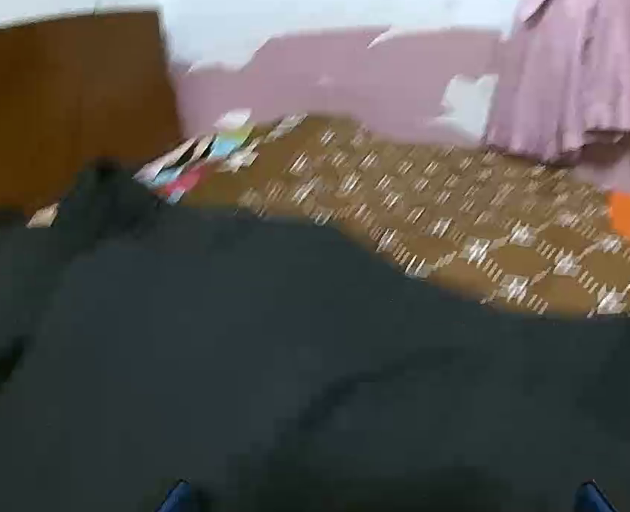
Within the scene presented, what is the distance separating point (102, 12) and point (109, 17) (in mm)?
27

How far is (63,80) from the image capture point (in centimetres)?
94.3

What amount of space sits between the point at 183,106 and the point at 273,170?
0.718 m

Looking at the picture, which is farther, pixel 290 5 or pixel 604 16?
pixel 290 5

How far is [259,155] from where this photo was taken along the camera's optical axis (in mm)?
865

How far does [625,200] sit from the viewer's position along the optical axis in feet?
2.372

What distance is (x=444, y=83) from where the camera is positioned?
1.016m

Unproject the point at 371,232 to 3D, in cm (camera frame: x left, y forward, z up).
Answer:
(-6.6, 54.0, 2.8)

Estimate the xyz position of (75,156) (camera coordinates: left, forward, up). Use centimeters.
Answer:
(59.8, 102.2, 27.1)

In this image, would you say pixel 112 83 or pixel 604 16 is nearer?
pixel 604 16

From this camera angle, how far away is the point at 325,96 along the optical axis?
3.791 feet

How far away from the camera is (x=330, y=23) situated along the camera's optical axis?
3.506 ft

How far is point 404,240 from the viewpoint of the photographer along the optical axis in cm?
51.8

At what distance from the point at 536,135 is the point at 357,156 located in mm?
410

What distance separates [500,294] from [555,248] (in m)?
0.102

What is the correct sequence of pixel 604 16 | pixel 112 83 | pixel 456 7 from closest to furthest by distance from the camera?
1. pixel 604 16
2. pixel 456 7
3. pixel 112 83

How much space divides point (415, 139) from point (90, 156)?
2.676ft

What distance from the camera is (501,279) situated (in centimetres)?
43.2

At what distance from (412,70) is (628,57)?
1.637 ft

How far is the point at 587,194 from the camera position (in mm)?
736

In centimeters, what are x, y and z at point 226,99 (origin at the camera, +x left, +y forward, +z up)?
(26.7, 127.9, 46.3)

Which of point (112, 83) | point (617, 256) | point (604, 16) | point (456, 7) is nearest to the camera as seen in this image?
point (617, 256)
